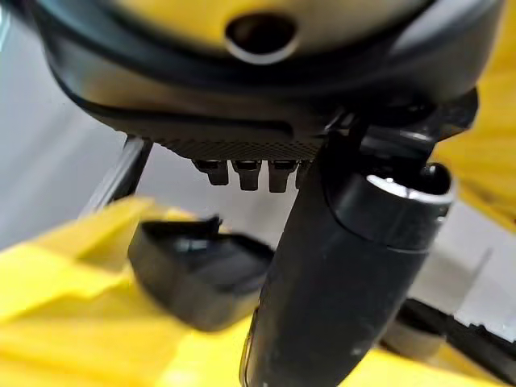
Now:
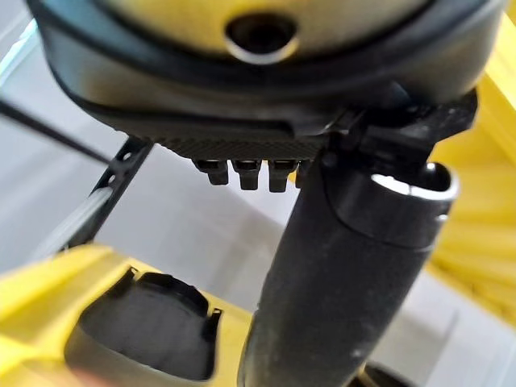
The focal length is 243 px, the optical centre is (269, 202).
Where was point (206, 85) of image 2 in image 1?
on the gripper
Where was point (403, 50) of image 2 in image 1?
on the gripper
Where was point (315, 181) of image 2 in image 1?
on the gripper
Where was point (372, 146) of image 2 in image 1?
on the gripper
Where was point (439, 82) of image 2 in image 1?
on the gripper
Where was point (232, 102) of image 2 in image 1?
on the gripper
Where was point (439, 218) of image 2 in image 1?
on the gripper
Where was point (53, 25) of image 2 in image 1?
on the gripper
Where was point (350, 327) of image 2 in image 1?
on the gripper
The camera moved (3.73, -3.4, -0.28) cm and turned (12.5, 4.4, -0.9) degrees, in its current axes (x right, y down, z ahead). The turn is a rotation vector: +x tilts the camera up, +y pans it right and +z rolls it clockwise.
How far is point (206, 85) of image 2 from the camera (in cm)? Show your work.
In image 1: it moves with the camera, so can't triangulate
Depth by eye ≈ 4.9 cm
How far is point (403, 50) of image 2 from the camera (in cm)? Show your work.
In image 1: it moves with the camera, so can't triangulate
Depth by eye ≈ 4.5 cm
